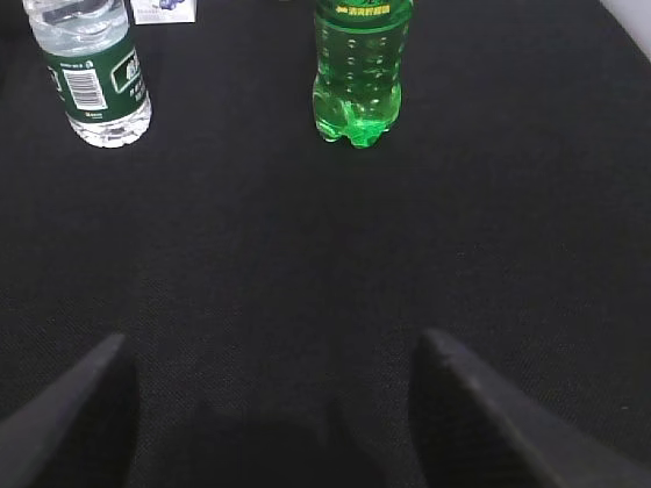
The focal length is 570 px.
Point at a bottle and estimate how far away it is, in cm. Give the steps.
Location: (84, 37)
Edges: (52, 80), (135, 52)
Size in the image = sqrt((135 - 52)^2 + (80 - 52)^2) = 88 px
Real size ≈ 5.5 cm
Depth = focal length * real size / size in the image = 570 * 5.5 / 88 = 35.6 cm
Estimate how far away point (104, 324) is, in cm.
31.9
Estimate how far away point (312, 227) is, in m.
0.352
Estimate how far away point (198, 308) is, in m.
0.322
